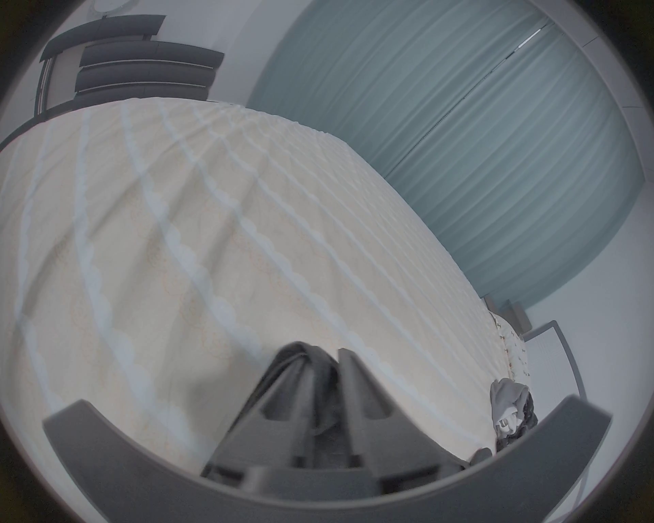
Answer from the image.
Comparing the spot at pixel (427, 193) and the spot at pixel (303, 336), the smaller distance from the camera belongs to the spot at pixel (303, 336).
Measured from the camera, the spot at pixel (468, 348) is 375 mm away.
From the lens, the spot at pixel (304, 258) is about 208 mm away.
